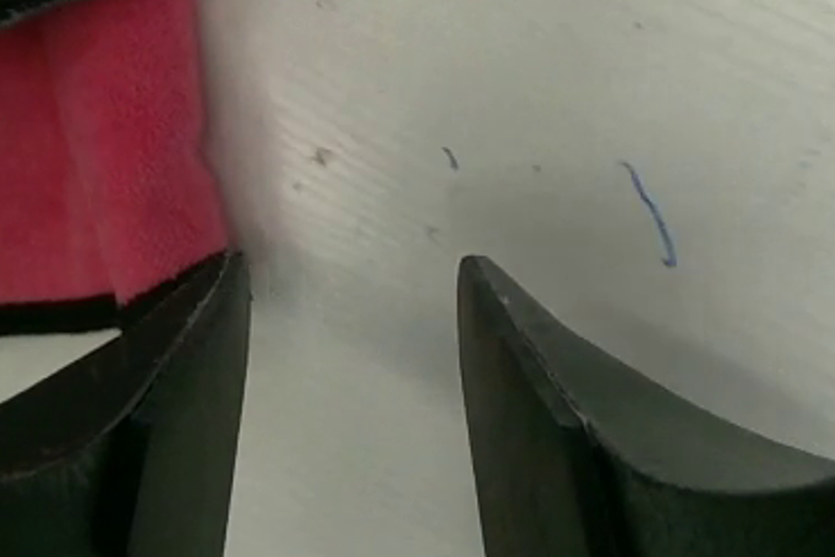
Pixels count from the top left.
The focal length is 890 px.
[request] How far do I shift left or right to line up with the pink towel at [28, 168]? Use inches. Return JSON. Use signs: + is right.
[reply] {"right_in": -3.2}
